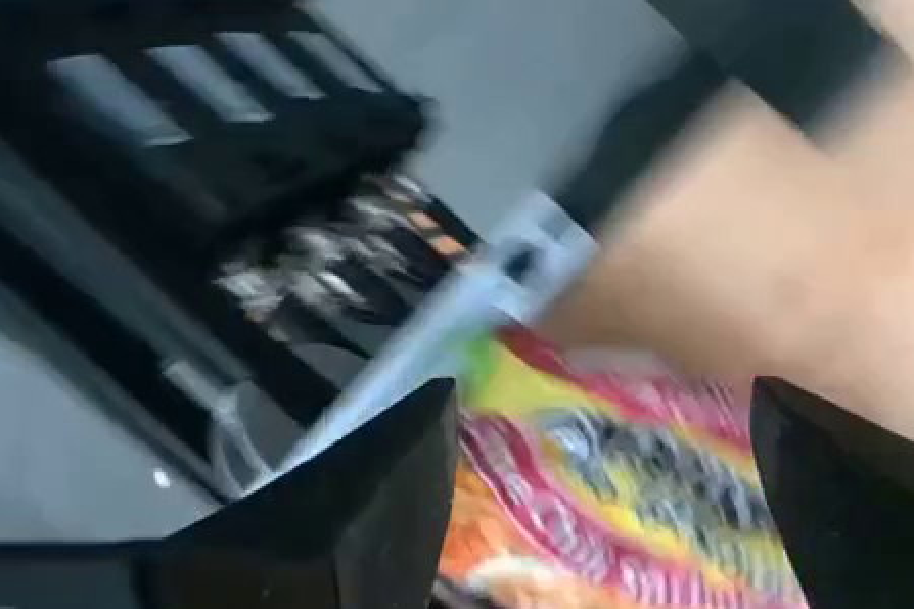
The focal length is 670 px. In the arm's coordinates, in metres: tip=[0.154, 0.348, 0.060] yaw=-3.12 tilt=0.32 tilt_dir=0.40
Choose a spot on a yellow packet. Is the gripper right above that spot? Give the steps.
Yellow packet: pixel (614, 479)
Where the gripper would land: (667, 247)
Offset right in the image ~ -0.003 m
Offset up in the image ~ -0.039 m
Image right, in the arm's axes = (cos(yaw), sin(yaw)) = (cos(-3.12), sin(-3.12)) = (-1.000, -0.022)
Image up, in the arm's axes = (-sin(yaw), cos(yaw)) = (0.022, -1.000)
Move = offset right * image right + offset up * image up = -0.003 * (-1.000, -0.022) + (-0.039) * (0.022, -1.000) = (0.002, 0.039) m
Target = tip + move = (0.154, 0.348) + (0.002, 0.039) = (0.156, 0.387) m
Distance to move = sqrt(0.002**2 + 0.039**2) = 0.039 m
Lined up (within 0.02 m)? 0.039 >= 0.02, so no
